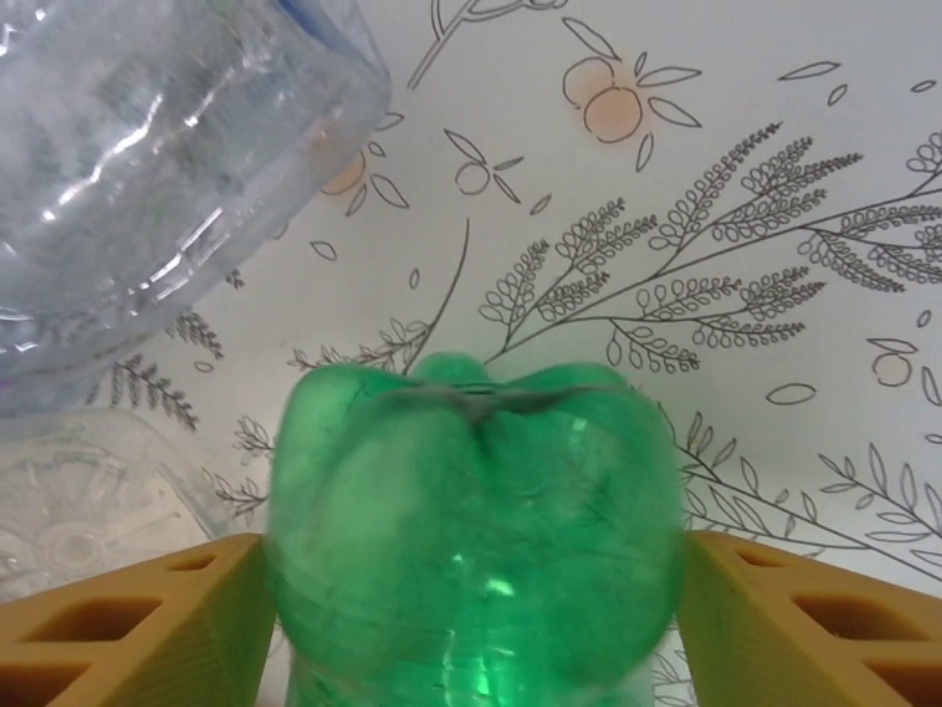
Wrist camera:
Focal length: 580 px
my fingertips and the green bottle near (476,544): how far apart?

~2cm.

